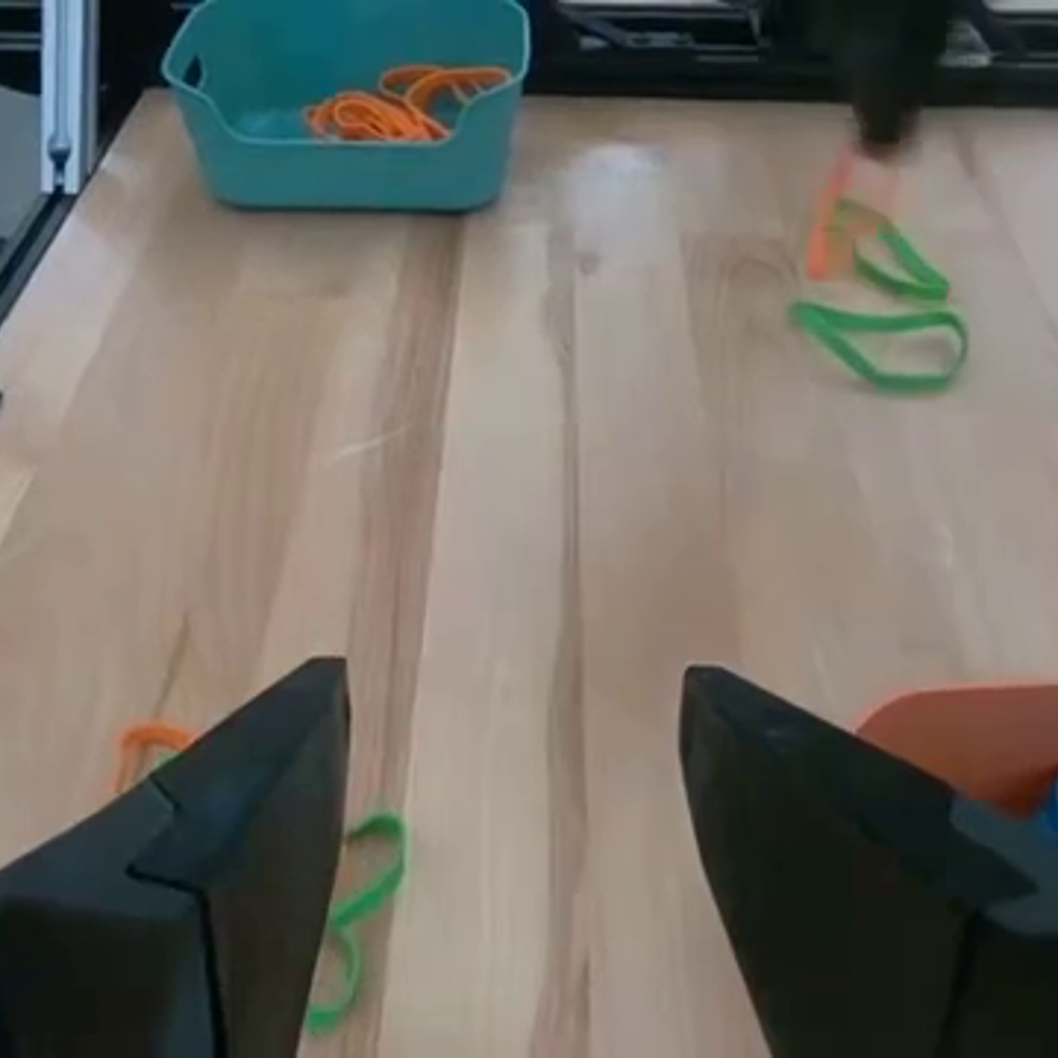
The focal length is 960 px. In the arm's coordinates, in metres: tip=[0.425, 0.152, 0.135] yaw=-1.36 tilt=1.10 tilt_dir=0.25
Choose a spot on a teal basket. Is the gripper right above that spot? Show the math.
Teal basket: at (263, 57)
Going straight down, the gripper lands at: (527, 1040)
Offset right in the picture ≈ -0.102 m
Offset up in the picture ≈ 0.422 m
Picture right, in the arm's axes = (cos(yaw), sin(yaw)) = (cos(-1.36), sin(-1.36)) = (0.209, -0.978)
Picture up, in the arm's axes = (-sin(yaw), cos(yaw)) = (0.978, 0.209)
Move = offset right · picture right + offset up · picture up = -0.102 · (0.209, -0.978) + 0.422 · (0.978, 0.209) = (0.391, 0.188) m
Target = tip + move = (0.425, 0.152) + (0.391, 0.188) = (0.816, 0.340) m
Distance to move = √(0.391² + 0.188²) = 0.434 m
Lined up (within 0.02 m)? 0.434 ≥ 0.02, so no
